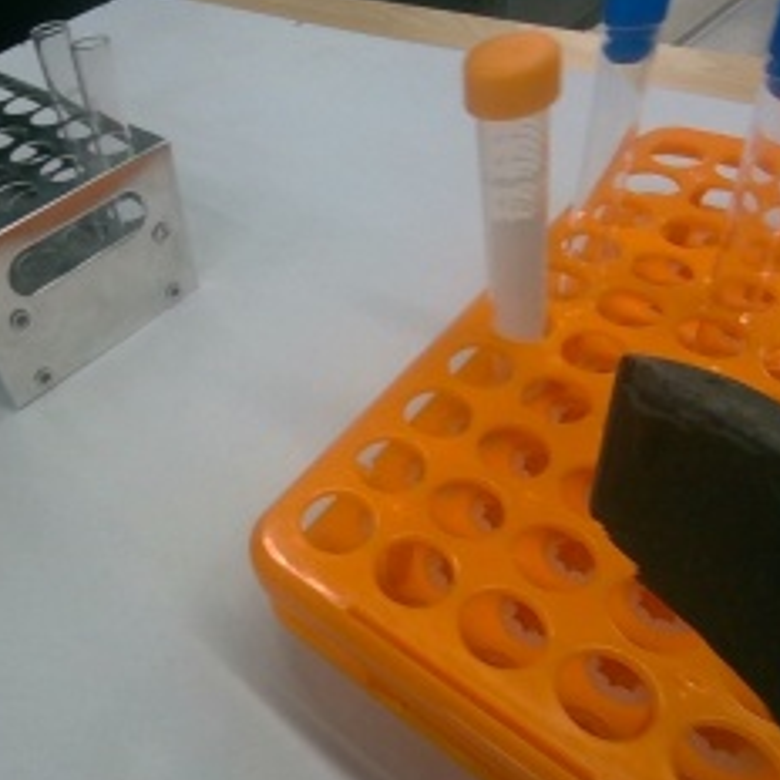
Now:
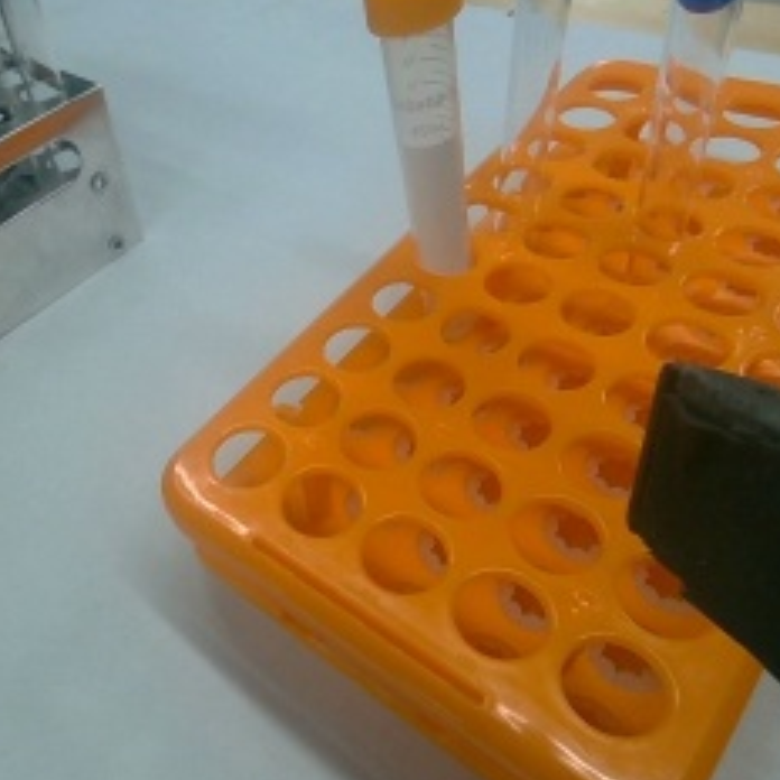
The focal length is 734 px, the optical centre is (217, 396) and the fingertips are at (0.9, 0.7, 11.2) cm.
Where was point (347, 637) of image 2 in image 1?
[448, 711]
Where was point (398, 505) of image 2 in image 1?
[493, 578]
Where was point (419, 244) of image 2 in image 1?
[496, 310]
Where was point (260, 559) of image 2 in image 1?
[357, 629]
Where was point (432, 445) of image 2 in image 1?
[521, 516]
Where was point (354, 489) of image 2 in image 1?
[446, 558]
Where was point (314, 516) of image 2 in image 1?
[393, 579]
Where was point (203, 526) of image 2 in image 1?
[296, 591]
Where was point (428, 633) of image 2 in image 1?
[536, 713]
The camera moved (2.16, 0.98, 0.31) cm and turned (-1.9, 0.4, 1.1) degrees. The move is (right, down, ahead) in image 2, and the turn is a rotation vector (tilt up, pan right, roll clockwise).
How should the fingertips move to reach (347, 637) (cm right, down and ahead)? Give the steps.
Same point in image 1: (448, 711)
Lens distortion: small
Corrected for the turn = (448, 711) rotated by (1.9, -0.4, -1.1) degrees = (445, 678)
Shift in x = 445 - 347 = 98 px
Pixels from centre = 445 - 217 = 228 px
Depth = (focal length × move right - pixels from centre × move ahead) / shift = (734 × 2.16 - 228 × 0.31) / 98 = (1585.44 - 70.68) / 98 = 1514.76 / 98 = 15.5 cm
Right of the camera = (x - centre x) × depth / focal length = (347 - 217) × 15.5 / 734 = 2.7 cm
Down from the camera = (y - centre y) × depth / focal length = (637 - 396) × 15.5 / 734 = 5.1 cm
Offset = (right, down, depth) - fingertips = (2.7, 5.1, 15.5) - (0.9, 0.7, 11.2) = (1.8, 4.4, 4.3) cm
Is that point where the fingertips would close? no
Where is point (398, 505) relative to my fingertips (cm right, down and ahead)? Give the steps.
Same point in image 1: (493, 578)
Lens distortion: small
Corrected for the turn = (493, 578) rotated by (1.9, -0.4, -1.1) degrees = (488, 547)
Shift in x = 488 - 398 = 90 px
Pixels from centre = 488 - 217 = 271 px
Depth = (focal length × move right - pixels from centre × move ahead) / shift = (734 × 2.16 - 271 × 0.31) / 90 = (1585.44 - 84.01) / 90 = 1501.43 / 90 = 16.7 cm
Right of the camera = (x - centre x) × depth / focal length = (398 - 217) × 16.7 / 734 = 4.1 cm
Down from the camera = (y - centre y) × depth / focal length = (505 - 396) × 16.7 / 734 = 2.5 cm
Offset = (right, down, depth) - fingertips = (4.1, 2.5, 16.7) - (0.9, 0.7, 11.2) = (3.2, 1.8, 5.5) cm
Is that point where the fingertips would close? no
